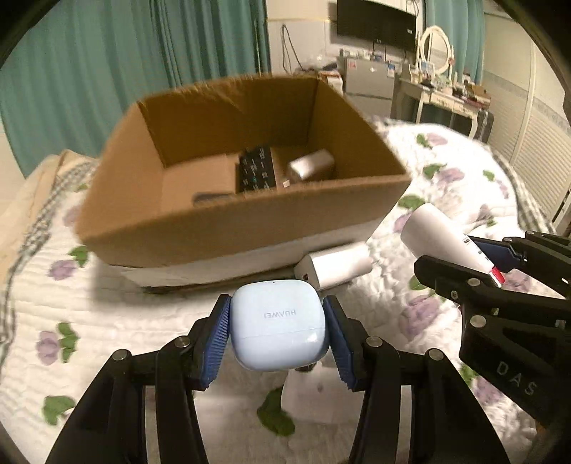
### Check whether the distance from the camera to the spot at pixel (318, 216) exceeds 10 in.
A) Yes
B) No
B) No

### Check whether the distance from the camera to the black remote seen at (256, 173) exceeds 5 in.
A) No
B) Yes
B) Yes

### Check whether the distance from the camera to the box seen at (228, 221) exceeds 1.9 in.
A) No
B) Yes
B) Yes

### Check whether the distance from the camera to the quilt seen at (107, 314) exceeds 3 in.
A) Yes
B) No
A) Yes

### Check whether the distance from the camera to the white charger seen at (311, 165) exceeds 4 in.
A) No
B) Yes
B) Yes

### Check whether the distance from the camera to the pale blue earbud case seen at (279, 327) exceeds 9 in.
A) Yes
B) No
B) No

